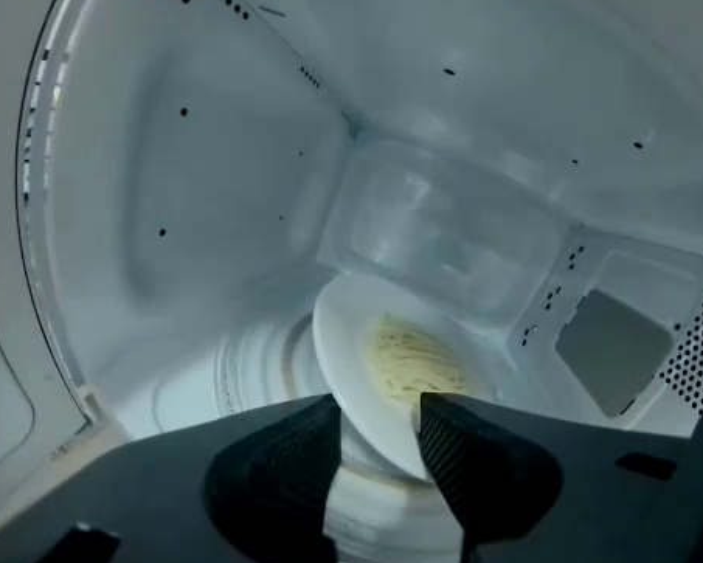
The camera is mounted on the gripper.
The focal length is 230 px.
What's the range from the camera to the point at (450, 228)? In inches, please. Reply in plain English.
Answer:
From the viewpoint of this photo, the point at (450, 228) is 10.4 in away.
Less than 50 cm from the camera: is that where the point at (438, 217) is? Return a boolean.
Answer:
True
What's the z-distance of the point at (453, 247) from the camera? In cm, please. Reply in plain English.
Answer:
The point at (453, 247) lies at roughly 27.1 cm from the camera.
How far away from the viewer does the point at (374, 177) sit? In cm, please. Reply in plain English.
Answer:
From the lens, the point at (374, 177) is about 27.7 cm away.
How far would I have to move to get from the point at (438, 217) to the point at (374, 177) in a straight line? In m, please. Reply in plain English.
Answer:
The Euclidean distance from the point at (438, 217) to the point at (374, 177) measures 0.093 m.
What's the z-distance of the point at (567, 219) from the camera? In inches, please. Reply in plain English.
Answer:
Seen from the camera, the point at (567, 219) lies at a depth of 8.2 in.
